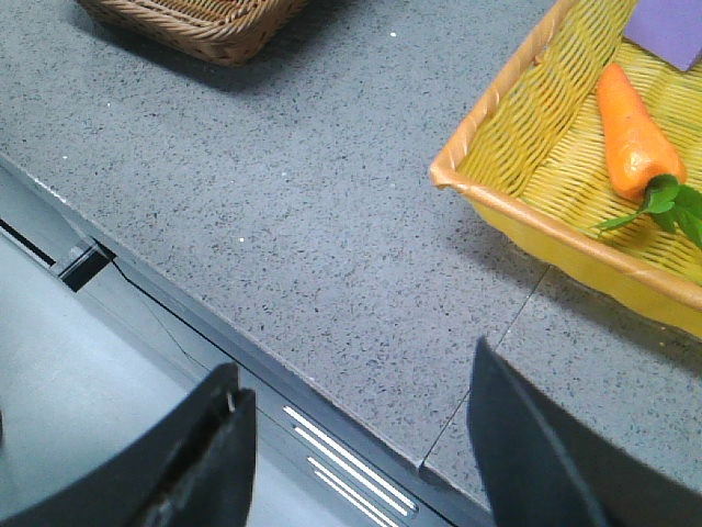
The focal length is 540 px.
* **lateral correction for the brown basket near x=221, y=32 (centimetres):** left 10
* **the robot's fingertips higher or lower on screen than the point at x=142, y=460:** higher
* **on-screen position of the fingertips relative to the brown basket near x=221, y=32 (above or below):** below
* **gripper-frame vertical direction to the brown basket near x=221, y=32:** up
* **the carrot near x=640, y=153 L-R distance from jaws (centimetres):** right 17
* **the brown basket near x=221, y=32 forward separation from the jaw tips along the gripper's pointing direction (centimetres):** 32
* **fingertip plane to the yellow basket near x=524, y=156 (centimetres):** 26
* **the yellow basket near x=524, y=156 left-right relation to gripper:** right
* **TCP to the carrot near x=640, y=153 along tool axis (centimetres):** 23
